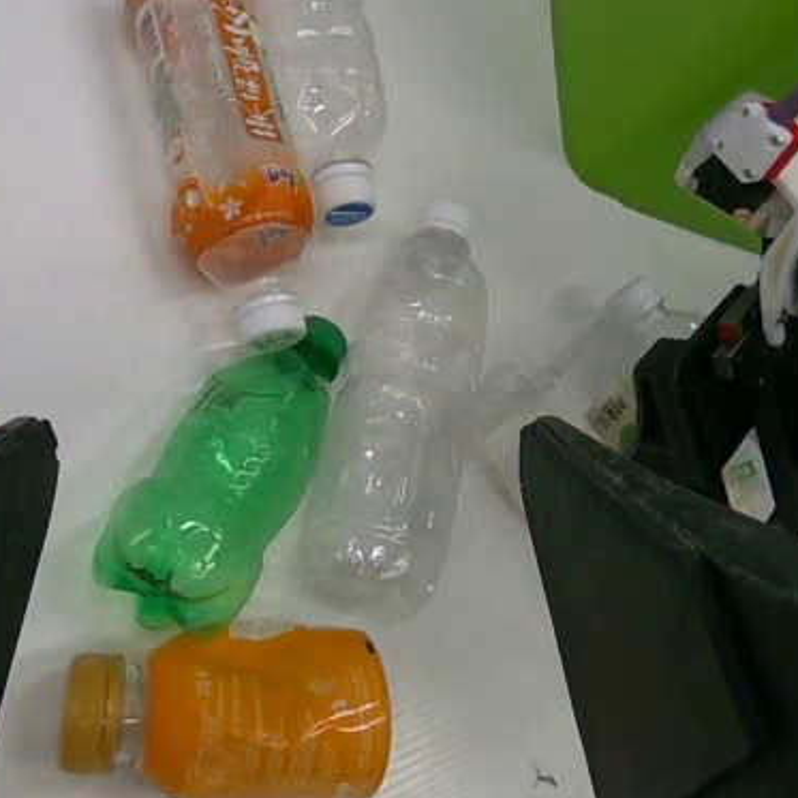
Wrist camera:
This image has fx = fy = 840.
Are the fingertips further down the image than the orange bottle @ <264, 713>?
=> nope
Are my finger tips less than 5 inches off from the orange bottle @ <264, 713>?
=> nope
